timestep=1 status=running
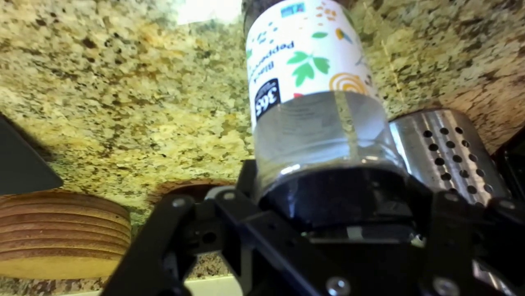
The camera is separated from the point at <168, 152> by 33.8 cm.
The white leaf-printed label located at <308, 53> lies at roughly 14.3 cm from the camera.
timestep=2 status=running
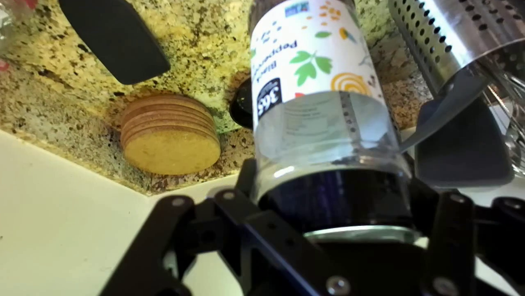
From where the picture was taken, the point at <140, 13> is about 40.7 cm away.
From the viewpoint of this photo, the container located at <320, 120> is 12.8 cm away.
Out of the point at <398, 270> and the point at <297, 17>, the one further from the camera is the point at <297, 17>.
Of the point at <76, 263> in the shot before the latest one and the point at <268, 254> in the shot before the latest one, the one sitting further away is the point at <76, 263> in the shot before the latest one.
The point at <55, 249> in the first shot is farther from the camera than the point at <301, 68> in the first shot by 22.9 cm.
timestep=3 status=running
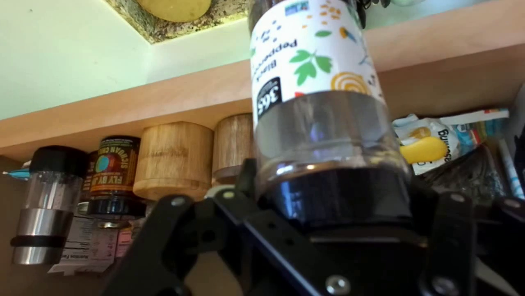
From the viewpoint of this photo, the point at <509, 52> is 21.2 cm away.
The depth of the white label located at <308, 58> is 14.1 cm.
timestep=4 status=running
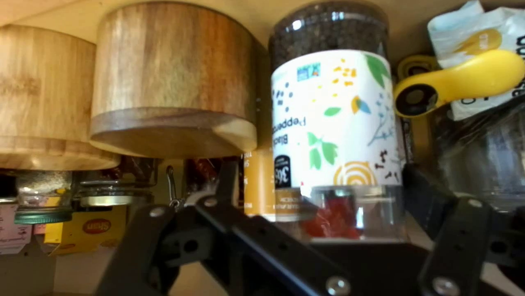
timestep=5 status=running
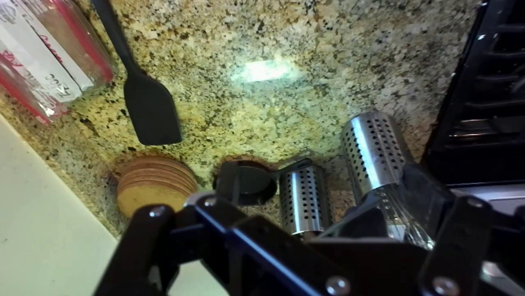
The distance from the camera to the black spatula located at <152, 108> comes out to 58.8 cm.
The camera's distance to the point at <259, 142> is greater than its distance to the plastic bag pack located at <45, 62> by 22.3 cm.
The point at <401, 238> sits 56.0 cm from the camera.
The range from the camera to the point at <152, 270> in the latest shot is 8.3 cm.
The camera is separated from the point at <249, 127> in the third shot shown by 29.4 cm.
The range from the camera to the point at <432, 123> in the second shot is 28.1 cm.
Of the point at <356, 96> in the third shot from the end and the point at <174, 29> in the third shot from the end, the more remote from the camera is the point at <174, 29> in the third shot from the end.
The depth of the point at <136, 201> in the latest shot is 68.6 cm.
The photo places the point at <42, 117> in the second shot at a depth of 47.8 cm.
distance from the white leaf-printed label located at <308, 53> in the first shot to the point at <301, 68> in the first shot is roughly 0.9 cm
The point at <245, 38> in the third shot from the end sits 70.9 cm from the camera.
